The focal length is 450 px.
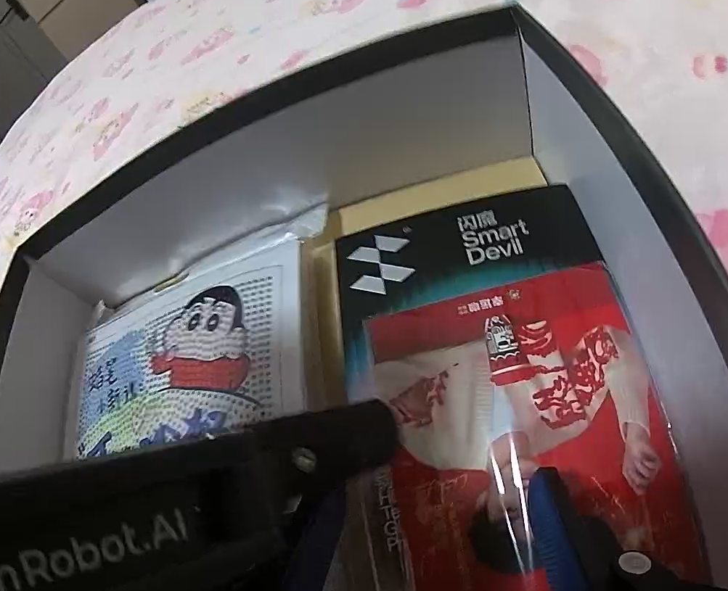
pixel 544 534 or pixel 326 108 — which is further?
pixel 326 108

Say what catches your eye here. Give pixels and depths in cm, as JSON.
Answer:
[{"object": "Smart Devil box", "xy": [464, 242], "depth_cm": 17.0}, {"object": "cartoon packet", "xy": [195, 358], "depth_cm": 19.2}, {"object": "sock pack", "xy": [558, 416], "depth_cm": 12.5}, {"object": "container", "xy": [536, 104], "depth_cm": 17.2}]

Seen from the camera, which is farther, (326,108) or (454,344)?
(326,108)

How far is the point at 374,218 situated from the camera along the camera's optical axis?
22.1 centimetres

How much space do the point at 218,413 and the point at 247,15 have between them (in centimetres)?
56.6

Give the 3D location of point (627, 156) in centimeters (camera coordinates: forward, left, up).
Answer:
(9.9, -6.7, 3.9)

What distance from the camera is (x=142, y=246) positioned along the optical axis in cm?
23.4

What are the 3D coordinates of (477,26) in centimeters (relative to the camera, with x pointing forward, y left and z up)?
(15.5, -4.1, 11.1)

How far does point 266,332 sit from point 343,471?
95mm

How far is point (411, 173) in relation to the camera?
218 mm

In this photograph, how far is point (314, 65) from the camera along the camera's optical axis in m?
0.165

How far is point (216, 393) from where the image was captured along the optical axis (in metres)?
0.178

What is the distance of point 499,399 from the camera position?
5.30 inches

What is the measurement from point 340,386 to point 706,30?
287mm

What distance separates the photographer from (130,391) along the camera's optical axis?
203 mm

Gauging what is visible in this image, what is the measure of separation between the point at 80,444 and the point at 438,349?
0.204m

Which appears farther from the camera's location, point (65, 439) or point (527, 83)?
point (65, 439)

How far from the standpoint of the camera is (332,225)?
224 mm
